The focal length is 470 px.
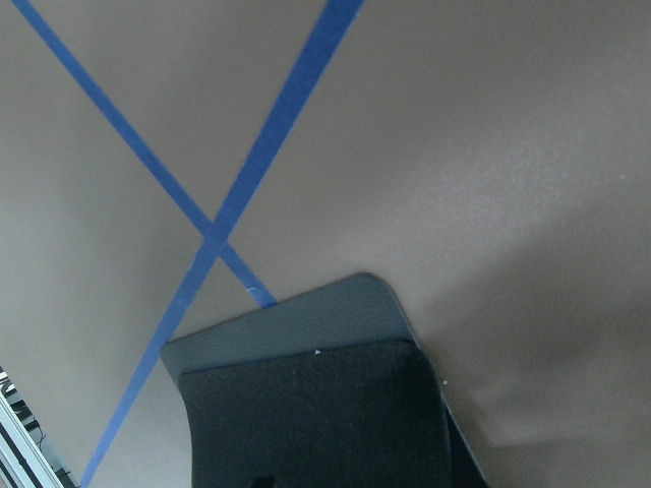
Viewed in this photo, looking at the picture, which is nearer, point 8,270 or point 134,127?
point 134,127

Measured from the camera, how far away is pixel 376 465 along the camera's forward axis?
181 millimetres

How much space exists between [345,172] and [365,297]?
4.5 centimetres

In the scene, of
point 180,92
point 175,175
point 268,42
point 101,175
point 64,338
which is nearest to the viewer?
point 268,42

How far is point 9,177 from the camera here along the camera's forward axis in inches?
12.74

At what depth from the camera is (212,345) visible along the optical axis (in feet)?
0.783

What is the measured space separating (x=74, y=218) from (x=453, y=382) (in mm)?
241

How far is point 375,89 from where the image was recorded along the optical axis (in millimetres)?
140

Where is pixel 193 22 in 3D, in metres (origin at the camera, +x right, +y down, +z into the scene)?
(-0.049, -0.082, 0.174)

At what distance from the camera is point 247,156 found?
18.0 centimetres

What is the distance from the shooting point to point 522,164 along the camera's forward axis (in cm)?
12.3

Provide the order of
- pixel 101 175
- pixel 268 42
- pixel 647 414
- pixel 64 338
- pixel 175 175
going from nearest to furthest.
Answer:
pixel 647 414
pixel 268 42
pixel 175 175
pixel 101 175
pixel 64 338

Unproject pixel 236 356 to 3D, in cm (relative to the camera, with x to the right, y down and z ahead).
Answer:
(-4.3, 5.6, 22.8)

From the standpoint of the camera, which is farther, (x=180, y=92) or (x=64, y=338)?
(x=64, y=338)

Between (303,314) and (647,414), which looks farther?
(303,314)

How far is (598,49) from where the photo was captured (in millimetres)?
104

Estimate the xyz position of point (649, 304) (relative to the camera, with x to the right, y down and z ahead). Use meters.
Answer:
(0.080, 0.015, 0.116)

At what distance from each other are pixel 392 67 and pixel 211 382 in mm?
183

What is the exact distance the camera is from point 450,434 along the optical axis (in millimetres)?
166

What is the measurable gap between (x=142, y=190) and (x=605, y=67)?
7.81 inches

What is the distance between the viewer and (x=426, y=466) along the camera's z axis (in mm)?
167

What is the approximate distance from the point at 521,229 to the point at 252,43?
0.107m

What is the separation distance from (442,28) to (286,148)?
67 mm
